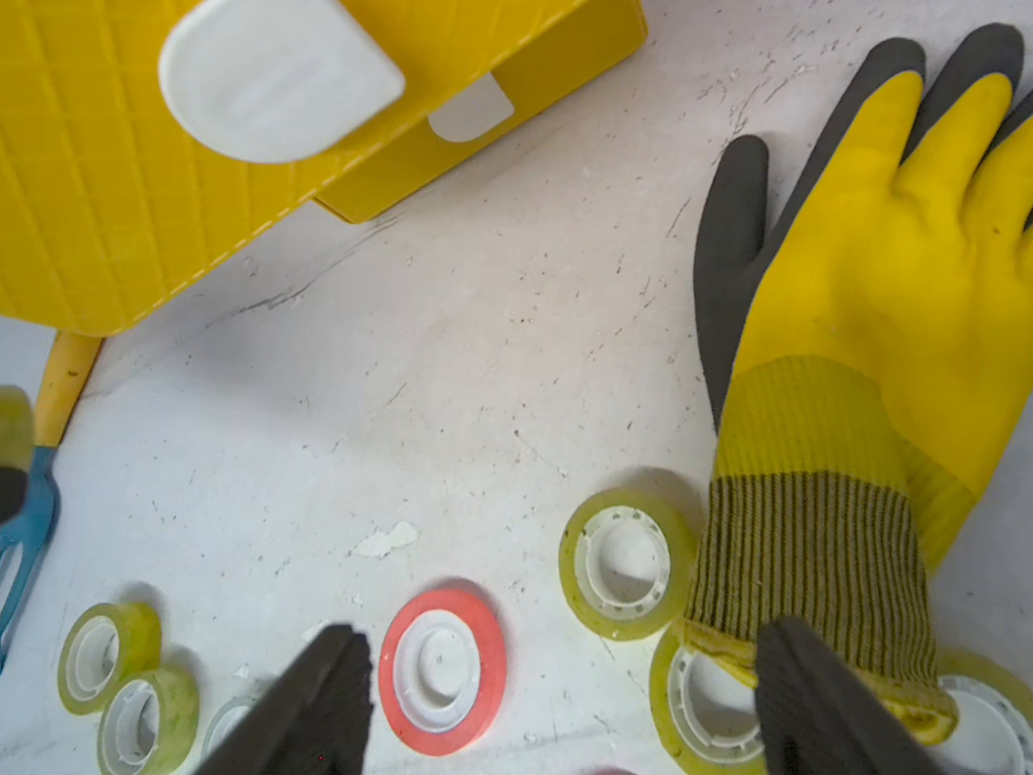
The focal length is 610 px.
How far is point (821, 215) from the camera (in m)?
0.213
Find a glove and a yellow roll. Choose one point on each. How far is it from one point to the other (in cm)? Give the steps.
Glove: at (878, 322), depth: about 19.7 cm
Yellow roll: at (151, 712), depth: about 29.3 cm
Offset in the image plane: about 34.7 cm
Depth offset = 29.3 - 19.7 = 9.6 cm
Straight-line distance = sqrt(offset in the image plane^2 + depth offset^2) = sqrt(34.7^2 + 9.6^2) = 36.0 cm
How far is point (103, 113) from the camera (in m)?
0.113
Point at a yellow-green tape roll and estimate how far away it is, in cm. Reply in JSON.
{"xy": [630, 549], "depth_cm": 23.7}
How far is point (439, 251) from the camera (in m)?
0.322
